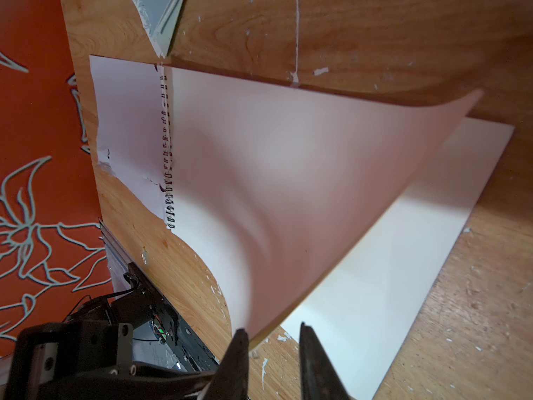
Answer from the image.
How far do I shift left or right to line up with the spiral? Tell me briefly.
Roughly 13.2 cm to the left.
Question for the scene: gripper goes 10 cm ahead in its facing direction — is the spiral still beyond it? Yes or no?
yes
